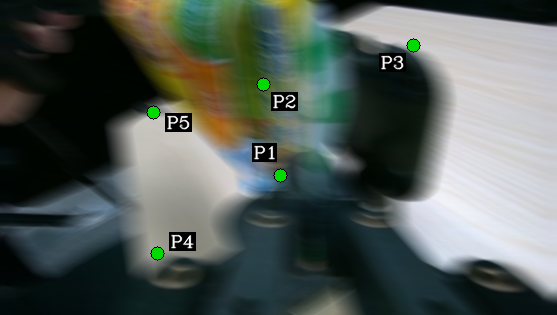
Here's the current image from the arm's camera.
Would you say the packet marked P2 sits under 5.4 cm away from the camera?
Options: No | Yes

No

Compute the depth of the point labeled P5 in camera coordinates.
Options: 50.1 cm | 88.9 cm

50.1 cm

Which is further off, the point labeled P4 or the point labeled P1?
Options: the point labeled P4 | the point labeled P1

the point labeled P4

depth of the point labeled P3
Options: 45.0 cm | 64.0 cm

45.0 cm

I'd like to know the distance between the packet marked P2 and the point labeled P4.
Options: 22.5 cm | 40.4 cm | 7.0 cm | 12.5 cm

22.5 cm

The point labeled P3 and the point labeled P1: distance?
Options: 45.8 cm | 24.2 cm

45.8 cm

